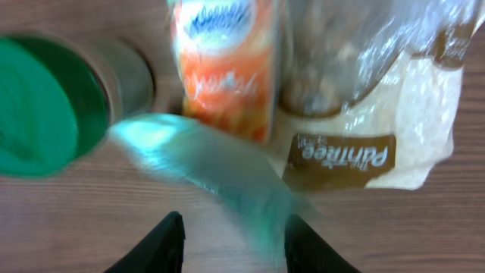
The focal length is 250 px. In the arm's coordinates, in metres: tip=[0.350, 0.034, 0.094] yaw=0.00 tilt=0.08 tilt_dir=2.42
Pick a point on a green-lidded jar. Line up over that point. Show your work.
Green-lidded jar: at (76, 83)
Where the gripper would land: (249, 133)
Gap right in the picture: about -0.073 m
Gap up in the picture: about 0.049 m
Picture right, in the arm's axes = (cos(yaw), sin(yaw)) = (cos(0.00), sin(0.00)) = (1.000, 0.000)
Picture up, in the arm's axes = (-sin(yaw), cos(yaw)) = (0.000, 1.000)
Move = gap right * picture right + gap up * picture up = -0.073 * (1.000, 0.000) + 0.049 * (0.000, 1.000) = (-0.073, 0.049) m
Target = tip + move = (0.350, 0.034) + (-0.073, 0.049) = (0.277, 0.083) m
Length of the move = sqrt((-0.073)^2 + 0.049^2) = 0.088 m
Lined up to begin with (within 0.02 m)? 0.088 >= 0.02, so no
